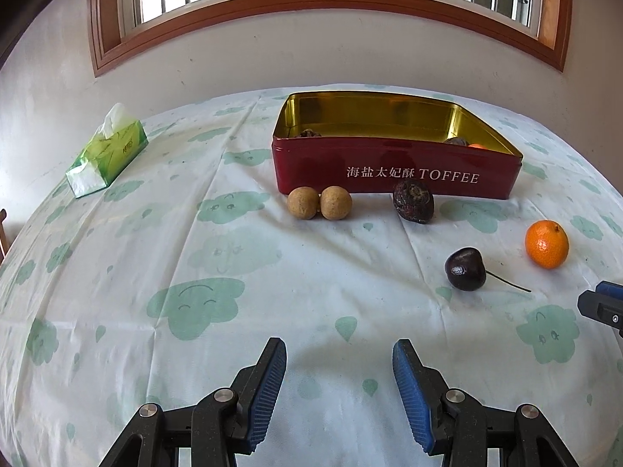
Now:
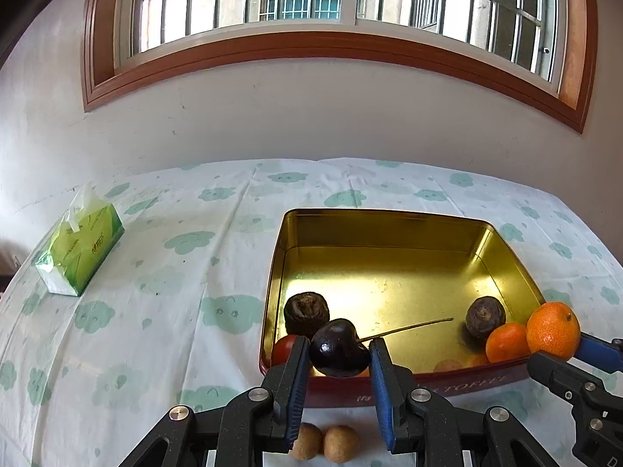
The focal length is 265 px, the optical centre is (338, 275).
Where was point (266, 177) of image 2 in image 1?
[271, 99]
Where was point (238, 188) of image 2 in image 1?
[247, 106]
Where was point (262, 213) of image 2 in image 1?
[269, 114]
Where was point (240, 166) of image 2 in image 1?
[247, 95]
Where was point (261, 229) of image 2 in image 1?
[269, 121]
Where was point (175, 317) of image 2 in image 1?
[200, 168]
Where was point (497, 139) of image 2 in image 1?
[478, 73]
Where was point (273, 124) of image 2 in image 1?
[273, 66]
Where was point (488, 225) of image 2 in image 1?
[455, 105]
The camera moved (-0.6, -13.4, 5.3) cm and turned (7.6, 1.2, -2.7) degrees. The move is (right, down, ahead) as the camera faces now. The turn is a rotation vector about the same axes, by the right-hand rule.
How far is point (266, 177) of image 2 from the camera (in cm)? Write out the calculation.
Match in image 1: (271, 99)
Lens distortion: too large to triangulate
Depth ~ 42.2 cm
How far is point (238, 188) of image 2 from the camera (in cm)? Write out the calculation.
Match in image 1: (247, 106)
Lens distortion: too large to triangulate
Depth ~ 39.2 cm
